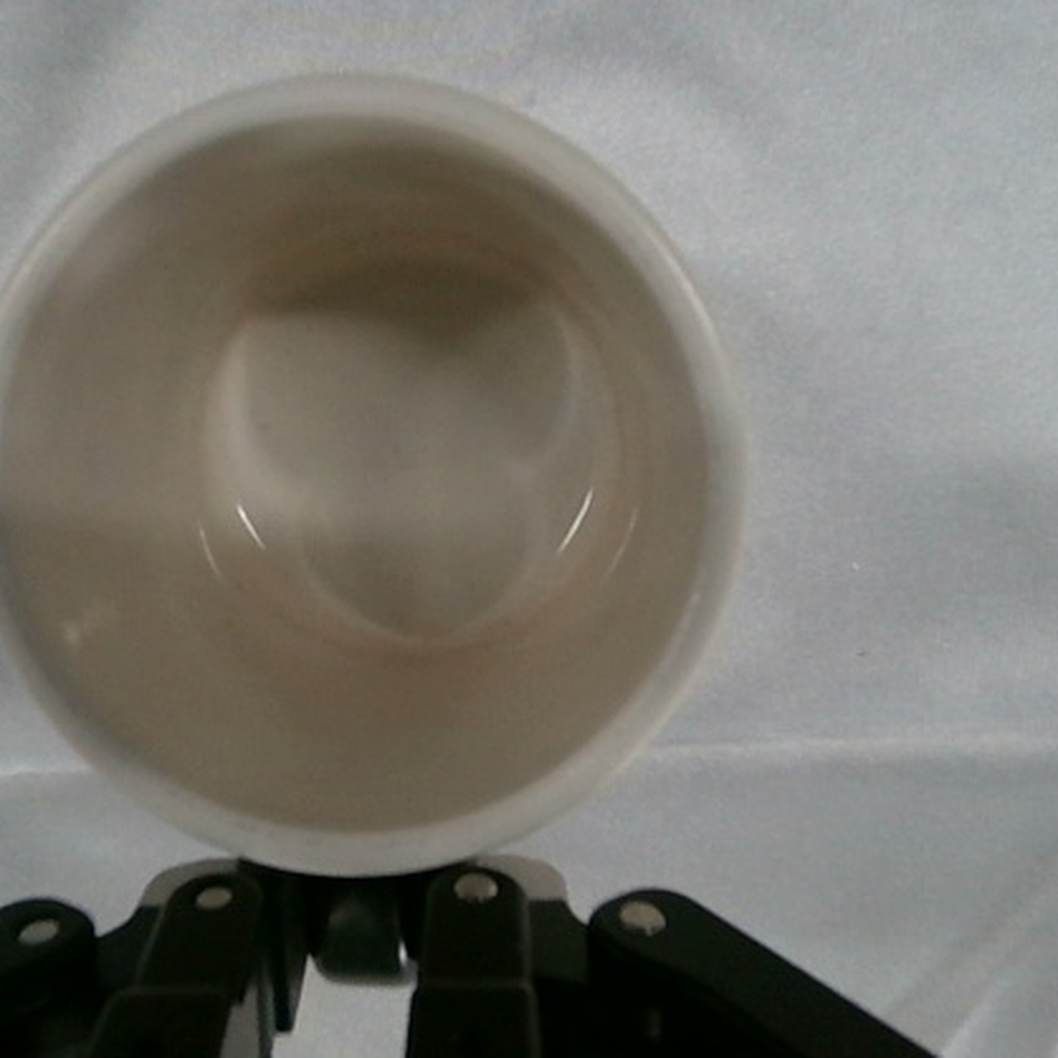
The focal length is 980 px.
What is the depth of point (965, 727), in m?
0.217
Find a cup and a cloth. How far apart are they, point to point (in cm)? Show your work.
Cup: at (353, 449), depth ≈ 19.4 cm
Cloth: at (914, 89), depth ≈ 21.0 cm
Offset across the image ≈ 14.3 cm
Depth offset = 21.0 - 19.4 = 1.6 cm
Total distance = sqrt(offset across the image^2 + depth offset^2) = sqrt(14.3^2 + 1.6^2) = 14.4 cm
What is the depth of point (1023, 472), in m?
0.213
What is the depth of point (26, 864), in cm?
23.6
